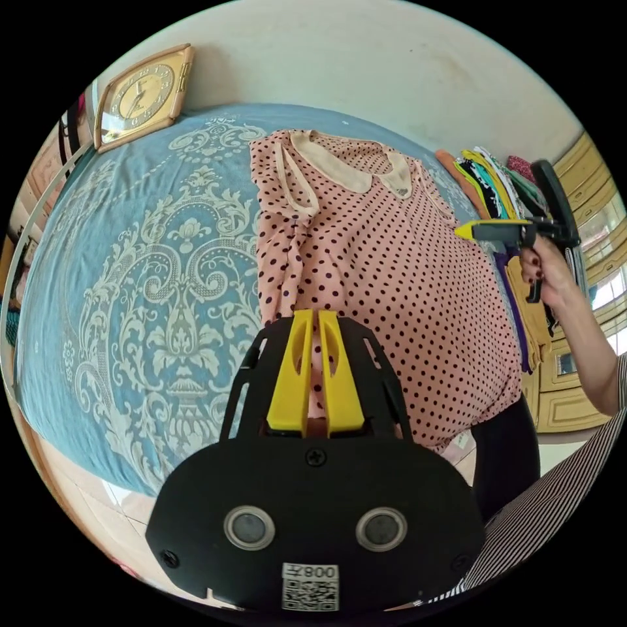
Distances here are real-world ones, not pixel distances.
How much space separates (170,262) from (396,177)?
588 millimetres

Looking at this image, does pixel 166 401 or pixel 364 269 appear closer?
pixel 166 401

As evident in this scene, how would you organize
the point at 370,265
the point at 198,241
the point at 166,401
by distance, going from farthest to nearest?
the point at 370,265, the point at 198,241, the point at 166,401

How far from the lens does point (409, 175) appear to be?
0.448 metres

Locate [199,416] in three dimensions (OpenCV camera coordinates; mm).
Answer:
(-145, 119, 180)

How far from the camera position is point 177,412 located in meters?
0.173

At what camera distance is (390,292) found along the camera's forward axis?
11.46 inches

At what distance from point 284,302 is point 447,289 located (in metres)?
0.343

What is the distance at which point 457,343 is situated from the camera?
0.991 ft

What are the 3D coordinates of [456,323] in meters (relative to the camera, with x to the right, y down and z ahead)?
(0.287, 0.008, 0.315)

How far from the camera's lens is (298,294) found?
24.7cm

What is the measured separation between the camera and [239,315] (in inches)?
9.00

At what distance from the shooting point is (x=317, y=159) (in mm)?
336

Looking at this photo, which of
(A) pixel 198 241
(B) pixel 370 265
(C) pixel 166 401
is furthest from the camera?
(B) pixel 370 265

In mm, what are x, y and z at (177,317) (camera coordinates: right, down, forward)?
(-188, -2, 205)

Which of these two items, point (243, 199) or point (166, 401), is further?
point (243, 199)

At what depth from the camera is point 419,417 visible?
242 millimetres

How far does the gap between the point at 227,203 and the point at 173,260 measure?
0.141m

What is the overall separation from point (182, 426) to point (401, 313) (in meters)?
0.361

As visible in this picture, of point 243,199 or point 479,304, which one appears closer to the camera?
point 243,199

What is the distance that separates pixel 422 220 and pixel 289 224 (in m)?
0.352

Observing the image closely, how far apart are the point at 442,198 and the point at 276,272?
629 mm

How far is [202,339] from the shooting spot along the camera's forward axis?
0.682 ft
